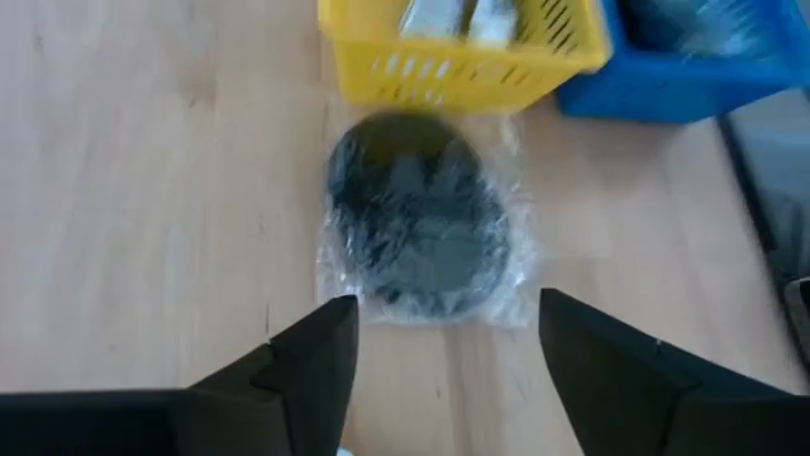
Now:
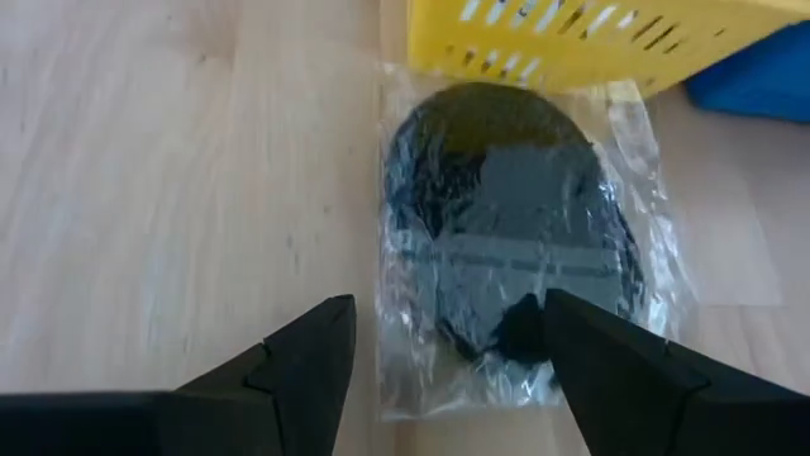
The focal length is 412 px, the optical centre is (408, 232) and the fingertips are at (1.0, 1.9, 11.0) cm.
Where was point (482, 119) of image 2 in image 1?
[396, 141]
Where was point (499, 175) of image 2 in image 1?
[407, 178]
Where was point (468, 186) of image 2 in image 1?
[383, 187]
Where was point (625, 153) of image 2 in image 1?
[498, 157]
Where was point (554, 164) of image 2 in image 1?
[446, 168]
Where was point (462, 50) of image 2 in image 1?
[380, 88]
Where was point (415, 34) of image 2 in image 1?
[343, 79]
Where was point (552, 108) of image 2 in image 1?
[446, 128]
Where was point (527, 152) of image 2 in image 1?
[427, 162]
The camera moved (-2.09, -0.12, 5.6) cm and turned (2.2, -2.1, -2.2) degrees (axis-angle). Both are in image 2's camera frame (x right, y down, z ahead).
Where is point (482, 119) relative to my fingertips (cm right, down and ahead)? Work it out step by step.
Match in image 1: (396, 141)
Lens distortion: small
Without the rotation = (396, 141) rotated by (-2.2, 2.1, 2.2) degrees = (414, 157)
Parallax in x = 414 - 482 = -68 px
Pixels from centre = 414 - 408 = 6 px
Depth = (focal length * move right - pixels from centre * move ahead) / parallax = (412 * (-2.09) - 6 * 5.6) / (-68) = (-861.08 - 33.6) / (-68) = -894.68 / (-68) = 13.2 cm
Right of the camera = (x - centre x) * depth / focal length = (482 - 408) * 13.2 / 412 = 2.4 cm
Down from the camera = (y - centre y) * depth / focal length = (119 - 232) * 13.2 / 412 = -3.6 cm
Offset = (right, down, depth) - fingertips = (2.4, -3.6, 13.2) - (1.0, 1.9, 11.0) = (1.4, -5.5, 2.2) cm
Between the fingers? no
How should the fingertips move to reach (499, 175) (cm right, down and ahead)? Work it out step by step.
Match in image 1: (407, 178)
Lens distortion: small
Without the rotation = (407, 178) rotated by (-2.2, 2.1, 2.2) degrees = (424, 194)
Parallax in x = 424 - 499 = -75 px
Pixels from centre = 424 - 408 = 16 px
Depth = (focal length * move right - pixels from centre * move ahead) / parallax = (412 * (-2.09) - 16 * 5.6) / (-75) = (-861.08 - 89.6) / (-75) = -950.68 / (-75) = 12.7 cm
Right of the camera = (x - centre x) * depth / focal length = (499 - 408) * 12.7 / 412 = 2.8 cm
Down from the camera = (y - centre y) * depth / focal length = (175 - 232) * 12.7 / 412 = -1.8 cm
Offset = (right, down, depth) - fingertips = (2.8, -1.8, 12.7) - (1.0, 1.9, 11.0) = (1.8, -3.7, 1.7) cm
Between the fingers? no
